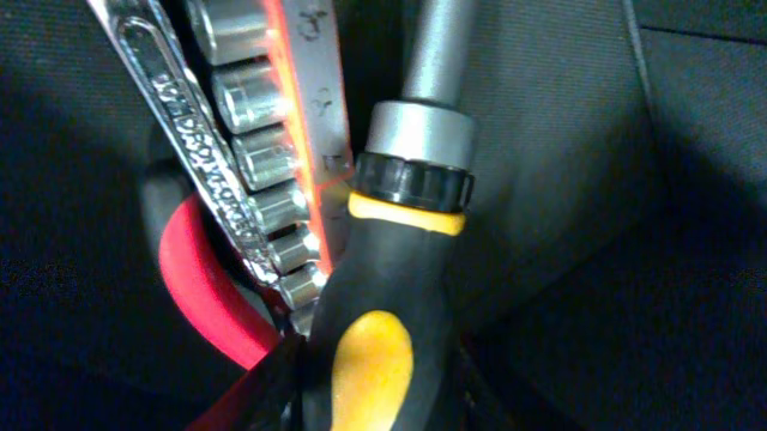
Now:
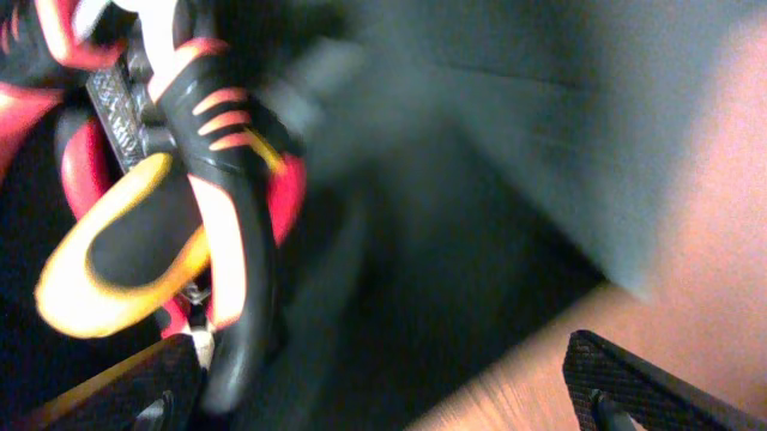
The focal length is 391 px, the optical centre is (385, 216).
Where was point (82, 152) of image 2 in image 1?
[180, 233]
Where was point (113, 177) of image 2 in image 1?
[222, 255]
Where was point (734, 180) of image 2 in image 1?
out of view
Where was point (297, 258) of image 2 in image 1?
hidden
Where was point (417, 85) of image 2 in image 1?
[619, 66]
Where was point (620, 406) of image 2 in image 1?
on the gripper
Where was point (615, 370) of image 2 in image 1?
on the gripper
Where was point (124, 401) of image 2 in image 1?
on the gripper
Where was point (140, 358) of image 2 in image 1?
on the gripper
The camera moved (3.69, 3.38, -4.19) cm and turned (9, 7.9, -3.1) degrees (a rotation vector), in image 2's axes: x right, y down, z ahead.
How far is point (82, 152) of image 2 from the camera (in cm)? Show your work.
Match in image 1: (180, 233)
Lens distortion: small
Corrected for the turn = (180, 233) rotated by (-9, -7.9, 3.1) degrees = (98, 286)
Disparity in y = 286 - 152 = 134 px
Pixels from centre = 286 - 216 = 70 px
Depth = (focal length · move down - pixels from centre · move ahead) / disparity = (391 · 3.38 - 70 · (-4.19)) / 134 = (1321.58 - (-293.3)) / 134 = 1614.88 / 134 = 12.1 cm
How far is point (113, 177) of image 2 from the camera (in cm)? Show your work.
Match in image 1: (222, 255)
Lens distortion: small
Corrected for the turn = (222, 255) rotated by (-9, -7.9, 3.1) degrees = (145, 312)
Disparity in y = 312 - 177 = 135 px
Pixels from centre = 312 - 216 = 96 px
Depth = (focal length · move down - pixels from centre · move ahead) / disparity = (391 · 3.38 - 96 · (-4.19)) / 135 = (1321.58 - (-402.24)) / 135 = 1723.82 / 135 = 12.8 cm
